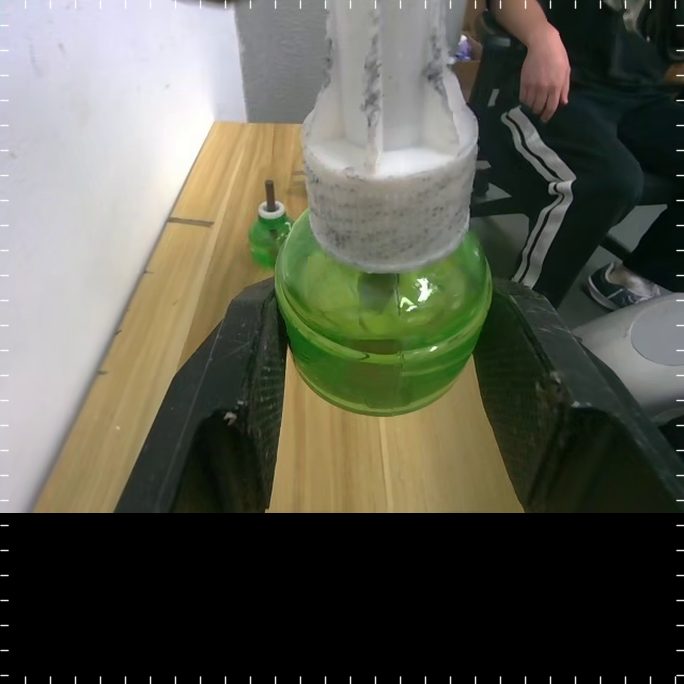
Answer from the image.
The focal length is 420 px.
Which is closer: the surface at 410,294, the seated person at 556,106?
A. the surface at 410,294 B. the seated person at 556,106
A
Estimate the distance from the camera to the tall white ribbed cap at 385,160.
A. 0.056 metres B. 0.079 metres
A
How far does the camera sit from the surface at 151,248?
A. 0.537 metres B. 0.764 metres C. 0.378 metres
C
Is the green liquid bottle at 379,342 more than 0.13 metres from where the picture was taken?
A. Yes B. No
B
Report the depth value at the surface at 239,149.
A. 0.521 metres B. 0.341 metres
A
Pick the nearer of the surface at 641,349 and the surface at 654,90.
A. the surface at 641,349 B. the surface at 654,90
A
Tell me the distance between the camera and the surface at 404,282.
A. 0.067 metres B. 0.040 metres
A
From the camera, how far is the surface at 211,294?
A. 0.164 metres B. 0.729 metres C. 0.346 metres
C
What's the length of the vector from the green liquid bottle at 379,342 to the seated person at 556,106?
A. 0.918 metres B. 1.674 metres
A
